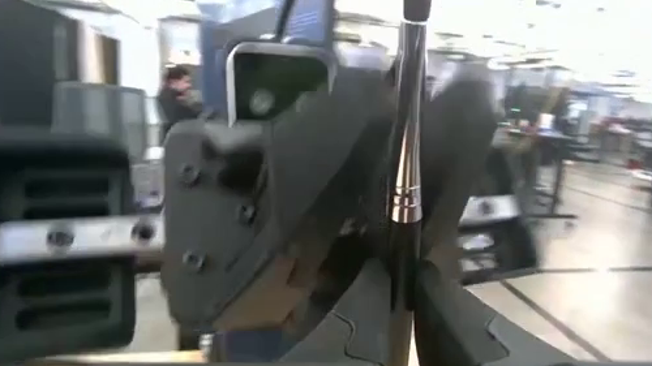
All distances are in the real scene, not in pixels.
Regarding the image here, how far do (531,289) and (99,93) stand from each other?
2926 millimetres

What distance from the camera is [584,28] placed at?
14.214 feet

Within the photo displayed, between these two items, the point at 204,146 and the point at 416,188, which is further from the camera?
the point at 204,146

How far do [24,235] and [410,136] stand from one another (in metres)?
0.115

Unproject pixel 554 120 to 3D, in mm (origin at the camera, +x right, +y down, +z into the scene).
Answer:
(2383, -653, 4241)

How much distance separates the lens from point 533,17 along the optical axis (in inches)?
173.54

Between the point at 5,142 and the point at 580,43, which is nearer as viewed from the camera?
the point at 5,142

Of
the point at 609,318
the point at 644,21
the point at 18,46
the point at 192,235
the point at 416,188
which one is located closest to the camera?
the point at 416,188

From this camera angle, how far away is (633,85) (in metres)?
4.376

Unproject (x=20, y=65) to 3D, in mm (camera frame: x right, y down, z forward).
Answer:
(-2178, -835, 3232)

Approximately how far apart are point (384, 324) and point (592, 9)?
5.360m

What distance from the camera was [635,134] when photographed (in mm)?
4493

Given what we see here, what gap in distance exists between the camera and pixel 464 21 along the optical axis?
4.543 meters

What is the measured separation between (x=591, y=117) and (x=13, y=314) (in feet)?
17.794

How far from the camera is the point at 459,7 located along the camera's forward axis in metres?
4.515

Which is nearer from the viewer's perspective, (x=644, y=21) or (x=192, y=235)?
(x=192, y=235)

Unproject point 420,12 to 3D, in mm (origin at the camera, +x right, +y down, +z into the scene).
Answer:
(17, -31, 77)

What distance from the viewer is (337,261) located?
0.398 feet

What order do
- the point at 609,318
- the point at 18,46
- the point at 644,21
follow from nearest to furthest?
the point at 609,318 < the point at 18,46 < the point at 644,21

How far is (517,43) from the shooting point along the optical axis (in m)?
4.507

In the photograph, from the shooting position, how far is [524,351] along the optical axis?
0.190 ft

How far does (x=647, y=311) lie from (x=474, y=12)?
3378 mm

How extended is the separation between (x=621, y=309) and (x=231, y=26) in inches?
110.65
